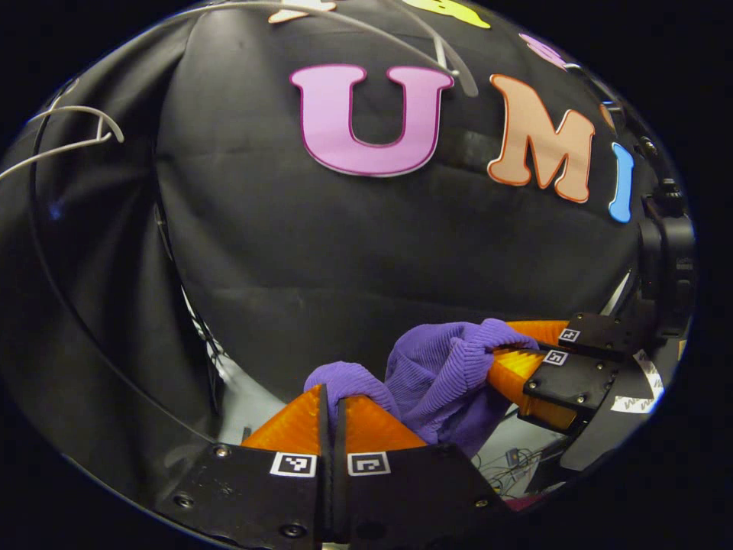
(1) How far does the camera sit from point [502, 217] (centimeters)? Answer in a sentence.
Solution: That's 44.7 cm.
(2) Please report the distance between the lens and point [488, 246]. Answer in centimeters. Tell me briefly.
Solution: 48.9 cm or so.
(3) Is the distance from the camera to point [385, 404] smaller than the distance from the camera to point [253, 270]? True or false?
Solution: True
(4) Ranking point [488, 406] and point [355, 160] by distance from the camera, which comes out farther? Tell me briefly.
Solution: Probably point [355, 160].
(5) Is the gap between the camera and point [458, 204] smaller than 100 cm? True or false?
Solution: True
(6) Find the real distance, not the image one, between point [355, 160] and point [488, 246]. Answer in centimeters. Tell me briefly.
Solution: roughly 34.1 cm
